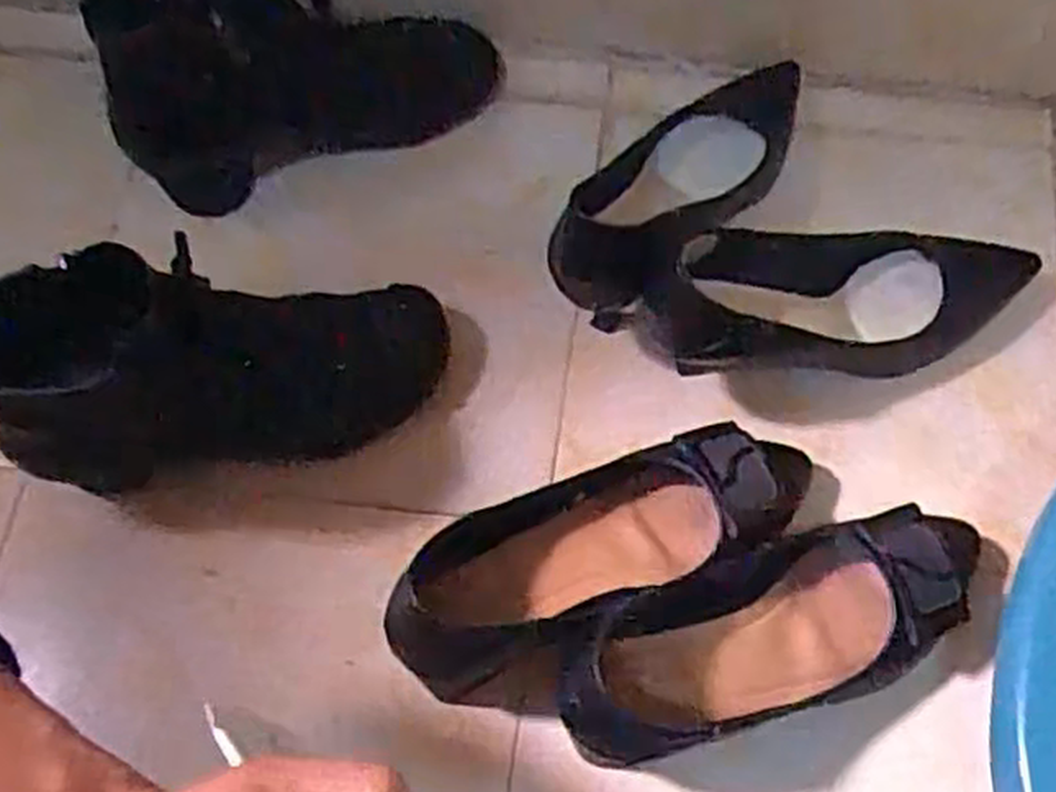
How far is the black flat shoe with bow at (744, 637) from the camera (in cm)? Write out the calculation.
Endpoints: (562, 695), (976, 569)
True size ~ 22.0 cm
Size in the image = sqrt((976 - 562)**2 + (695 - 569)**2) = 433 px
Focal length ~ 1050 px
Depth = focal length * true size / size in the image = 1050 * 22.0 / 433 = 53.3 cm
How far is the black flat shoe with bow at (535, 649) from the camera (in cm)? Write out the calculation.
Endpoints: (425, 687), (750, 432)
True size ~ 21.9 cm
Size in the image = sqrt((750 - 425)**2 + (687 - 432)**2) = 413 px
Depth = focal length * true size / size in the image = 1050 * 21.9 / 413 = 55.7 cm
